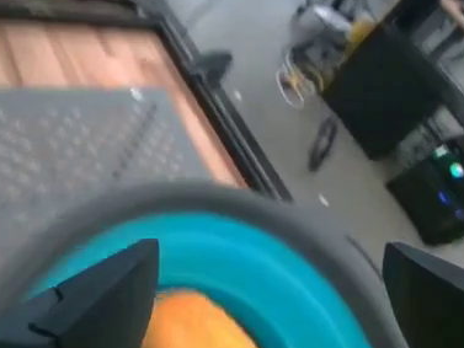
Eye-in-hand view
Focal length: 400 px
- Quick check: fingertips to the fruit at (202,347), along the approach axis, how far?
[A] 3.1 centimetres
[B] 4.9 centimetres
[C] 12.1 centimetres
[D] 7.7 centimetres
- [B]
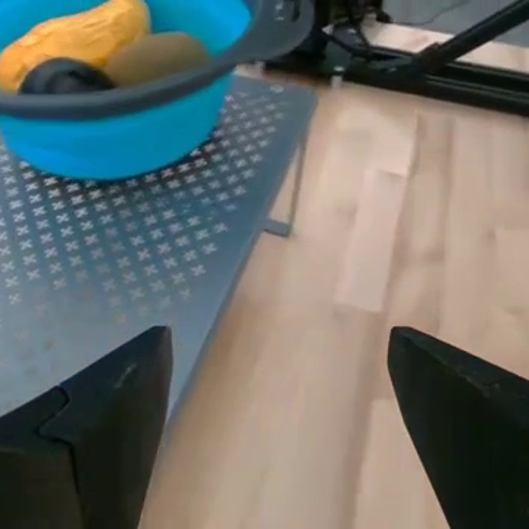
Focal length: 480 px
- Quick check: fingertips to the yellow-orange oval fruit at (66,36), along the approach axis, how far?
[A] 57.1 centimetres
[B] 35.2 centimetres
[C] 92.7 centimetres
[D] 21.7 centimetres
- [D]
